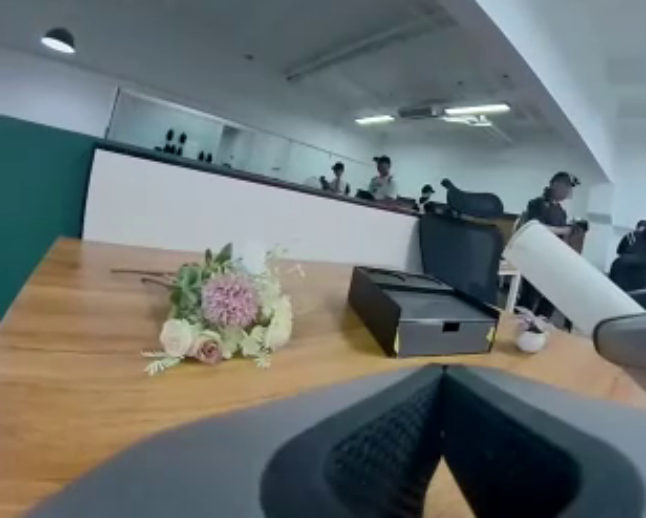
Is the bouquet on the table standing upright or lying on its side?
Lying on its side

Ranking pixel x=508, y=1 and the white cylinder @ x=567, y=277 by distance from the camera, which comes out farther?
Pixel x=508, y=1.

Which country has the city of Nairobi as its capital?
Nairobi is the capital of Kenya.

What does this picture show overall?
A gripper is held over a wooden table with a bouquet, a black box and a small potted plant, while people are busy in the room behind.

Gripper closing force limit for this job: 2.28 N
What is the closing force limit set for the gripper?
2.28 N

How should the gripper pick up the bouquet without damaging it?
Grip it gently by the stems and avoid squeezing the blooms.

